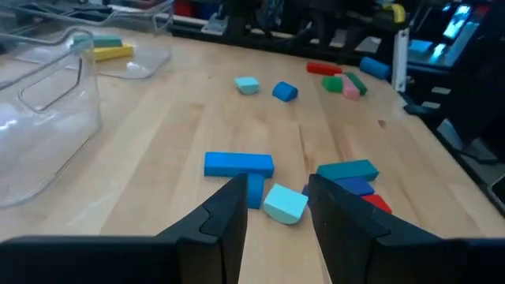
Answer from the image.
> Suppose the blue block @ (225, 164) were placed in the light-blue cube @ (246, 83)'s spot. Would it appear smaller in the camera image than it does now?
yes
> Which would a lidar pulse from the camera bounce back from sooner: the blue block @ (225, 164) or the light-blue cube @ (246, 83)?
the blue block
> When handing tools across in bottom-to-top image order, which of the teal block @ (285, 203) or the light-blue cube @ (246, 83) passes over first?
the teal block
> After mirroring the image left-to-right, which would appear higher, the light-blue cube @ (246, 83) or the teal block @ (285, 203)?
the light-blue cube
